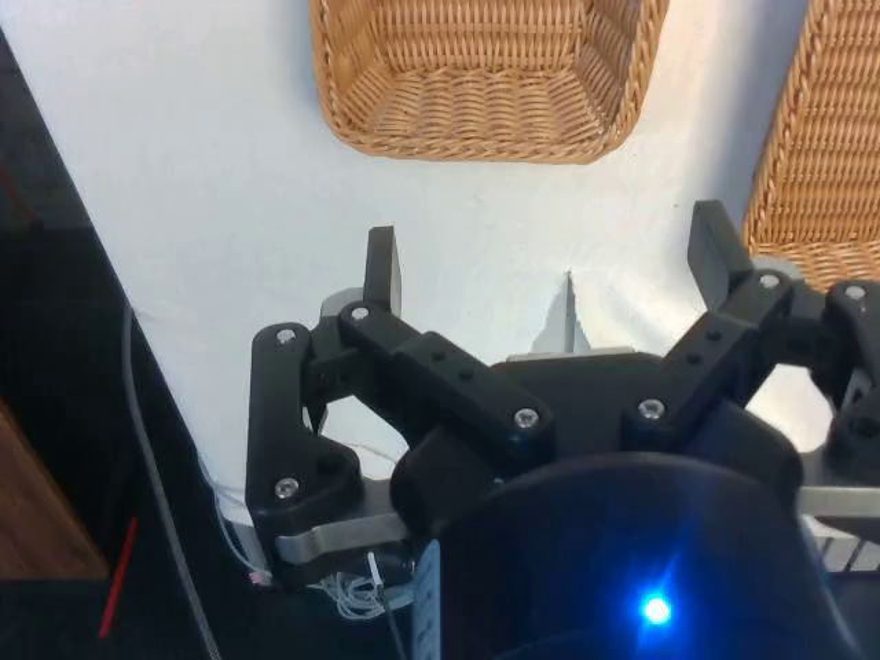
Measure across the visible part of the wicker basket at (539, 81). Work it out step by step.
Actual size ≈ 19.6 cm
Edge pixels: (318, 81), (648, 81)
Size in the image = 648 - 318 = 330 px
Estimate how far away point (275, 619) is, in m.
1.100
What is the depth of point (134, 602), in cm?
110.5
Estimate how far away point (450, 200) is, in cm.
64.4
